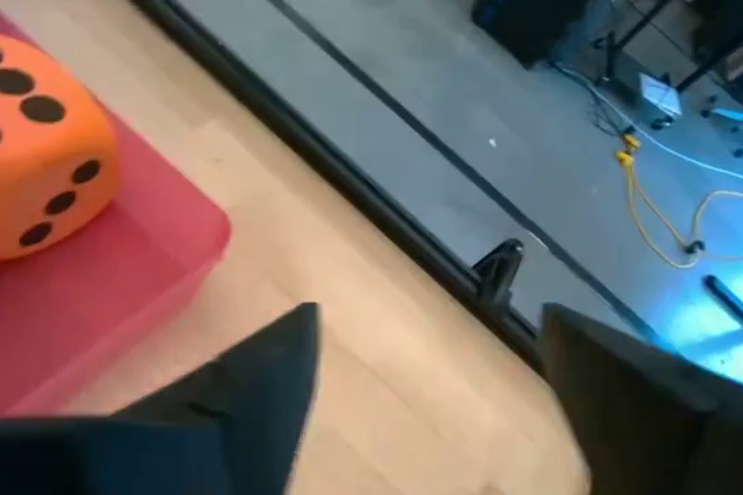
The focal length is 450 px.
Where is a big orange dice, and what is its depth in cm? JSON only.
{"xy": [33, 138], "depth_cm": 19.4}
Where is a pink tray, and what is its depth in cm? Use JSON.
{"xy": [56, 310], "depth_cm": 23.7}
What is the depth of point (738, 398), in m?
0.06
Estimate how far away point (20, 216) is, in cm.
20.8
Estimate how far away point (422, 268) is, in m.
0.36
